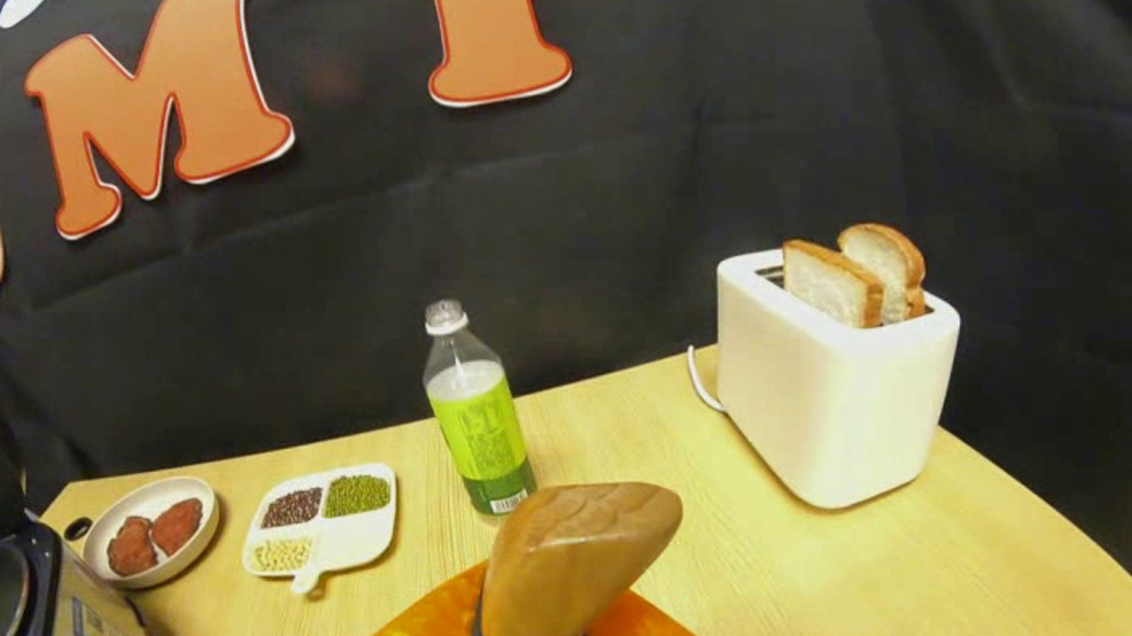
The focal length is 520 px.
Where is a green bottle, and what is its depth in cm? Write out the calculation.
Position in the image: (479, 416)
Edge pixels: (437, 420), (511, 393)
Size in pixels = sqrt((511 - 437)**2 + (420 - 393)**2) = 79 px
Real size ~ 5.8 cm
Depth = focal length * real size / size in pixels = 520 * 5.8 / 79 = 38.2 cm
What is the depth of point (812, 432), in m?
0.31
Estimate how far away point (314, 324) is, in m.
0.58
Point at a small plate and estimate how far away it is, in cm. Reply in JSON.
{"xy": [148, 533], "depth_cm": 44.7}
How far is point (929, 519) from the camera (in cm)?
27.0
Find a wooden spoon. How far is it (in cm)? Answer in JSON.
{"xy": [567, 565], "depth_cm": 8.3}
